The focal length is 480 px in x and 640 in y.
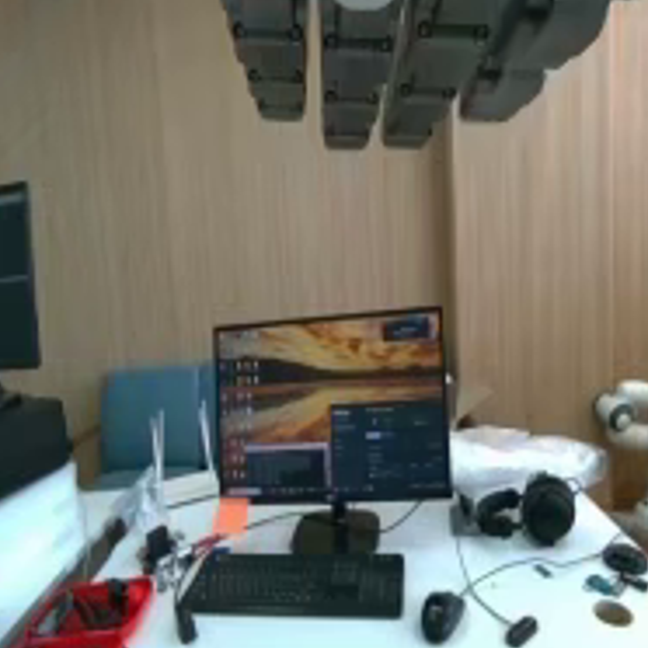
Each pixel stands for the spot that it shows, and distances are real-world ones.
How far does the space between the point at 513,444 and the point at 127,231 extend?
229.8 centimetres

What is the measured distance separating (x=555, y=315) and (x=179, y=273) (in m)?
2.038

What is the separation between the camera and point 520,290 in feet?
7.970

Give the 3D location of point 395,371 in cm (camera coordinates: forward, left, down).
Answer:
(104.5, -15.7, 7.8)

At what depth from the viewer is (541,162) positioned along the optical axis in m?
2.384

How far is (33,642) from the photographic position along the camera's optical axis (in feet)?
2.765

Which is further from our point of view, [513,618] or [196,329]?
[196,329]

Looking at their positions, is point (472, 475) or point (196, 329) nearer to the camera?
point (472, 475)

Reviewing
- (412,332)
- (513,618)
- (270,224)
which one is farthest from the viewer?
(270,224)

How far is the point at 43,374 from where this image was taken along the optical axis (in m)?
2.779

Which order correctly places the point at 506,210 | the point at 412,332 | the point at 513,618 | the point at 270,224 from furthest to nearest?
the point at 270,224 → the point at 506,210 → the point at 412,332 → the point at 513,618

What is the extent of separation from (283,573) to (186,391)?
62.69 inches

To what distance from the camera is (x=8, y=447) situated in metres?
1.104

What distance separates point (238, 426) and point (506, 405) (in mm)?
1783

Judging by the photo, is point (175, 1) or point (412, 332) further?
point (175, 1)

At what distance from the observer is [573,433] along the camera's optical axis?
245.3cm

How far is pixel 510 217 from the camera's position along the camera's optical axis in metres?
2.405

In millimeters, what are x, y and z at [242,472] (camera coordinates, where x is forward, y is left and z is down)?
(1105, 189, 258)

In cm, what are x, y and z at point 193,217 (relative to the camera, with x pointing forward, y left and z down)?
(268.2, 72.7, -44.6)

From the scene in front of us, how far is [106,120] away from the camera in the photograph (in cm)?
267.5

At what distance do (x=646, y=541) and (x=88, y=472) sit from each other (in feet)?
9.376

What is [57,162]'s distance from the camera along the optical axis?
106.54 inches

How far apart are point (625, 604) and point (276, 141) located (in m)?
2.278
